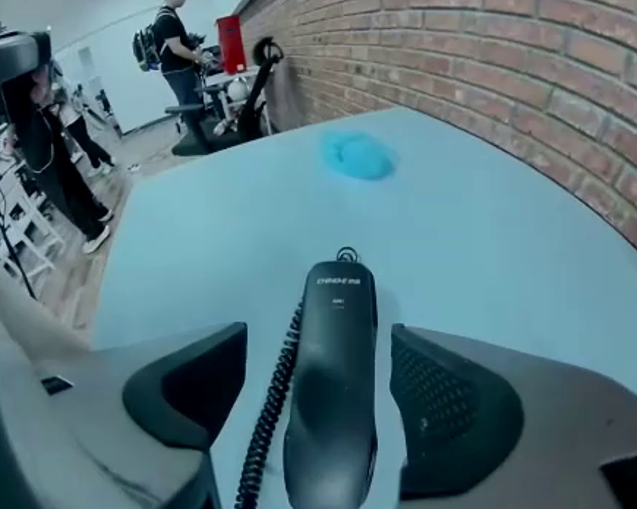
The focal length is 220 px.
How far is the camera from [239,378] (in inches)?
3.41

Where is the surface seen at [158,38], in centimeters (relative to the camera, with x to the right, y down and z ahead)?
(-157.1, -199.3, 121.2)

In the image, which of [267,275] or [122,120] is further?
[122,120]

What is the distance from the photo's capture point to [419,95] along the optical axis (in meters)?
0.50

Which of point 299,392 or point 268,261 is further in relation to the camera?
point 268,261

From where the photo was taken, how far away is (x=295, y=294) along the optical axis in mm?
224

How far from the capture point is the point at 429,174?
33.0 cm

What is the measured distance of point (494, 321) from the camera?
184 millimetres

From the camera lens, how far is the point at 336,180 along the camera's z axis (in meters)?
0.34

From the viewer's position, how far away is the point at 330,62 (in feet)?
2.55

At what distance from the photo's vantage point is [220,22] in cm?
116.3

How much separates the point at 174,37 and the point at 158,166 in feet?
4.83

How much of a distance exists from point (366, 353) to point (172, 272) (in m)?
0.24

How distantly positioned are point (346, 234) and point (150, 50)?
2825mm

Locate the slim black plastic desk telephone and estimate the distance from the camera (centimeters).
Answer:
[333, 383], 12.1 centimeters

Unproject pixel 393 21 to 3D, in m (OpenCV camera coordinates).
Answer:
(0.225, -0.667, 0.409)

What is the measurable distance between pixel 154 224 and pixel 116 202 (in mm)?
2493

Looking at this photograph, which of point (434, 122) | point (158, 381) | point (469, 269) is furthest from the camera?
point (434, 122)
